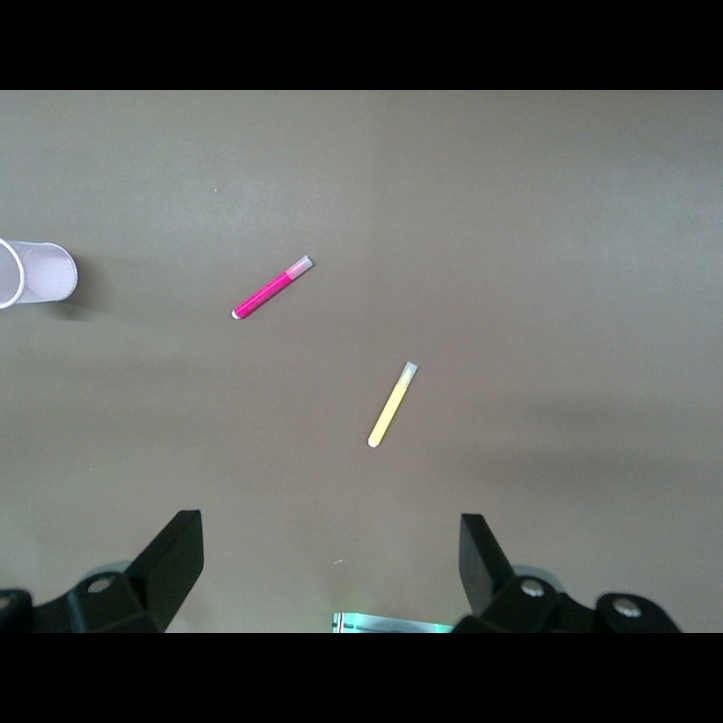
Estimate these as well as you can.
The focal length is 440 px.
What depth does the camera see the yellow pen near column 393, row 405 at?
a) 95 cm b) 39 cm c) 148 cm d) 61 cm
d
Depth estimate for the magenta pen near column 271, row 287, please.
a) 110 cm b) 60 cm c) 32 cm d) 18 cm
b
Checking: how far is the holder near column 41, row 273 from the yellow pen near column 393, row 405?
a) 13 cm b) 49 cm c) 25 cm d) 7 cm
b
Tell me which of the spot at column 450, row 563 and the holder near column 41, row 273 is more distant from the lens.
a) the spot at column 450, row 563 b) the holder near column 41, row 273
a
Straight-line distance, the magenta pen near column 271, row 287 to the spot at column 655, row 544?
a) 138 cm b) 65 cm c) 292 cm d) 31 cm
b
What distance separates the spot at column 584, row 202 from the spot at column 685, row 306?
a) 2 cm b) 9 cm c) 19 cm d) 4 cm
c
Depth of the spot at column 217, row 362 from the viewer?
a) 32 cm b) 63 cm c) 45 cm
b
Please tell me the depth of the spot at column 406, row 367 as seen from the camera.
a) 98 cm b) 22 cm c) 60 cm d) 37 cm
c
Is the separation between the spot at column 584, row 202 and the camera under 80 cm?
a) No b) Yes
b
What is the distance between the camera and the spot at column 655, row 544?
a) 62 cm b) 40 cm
a
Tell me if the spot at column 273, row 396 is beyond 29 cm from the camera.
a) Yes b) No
a
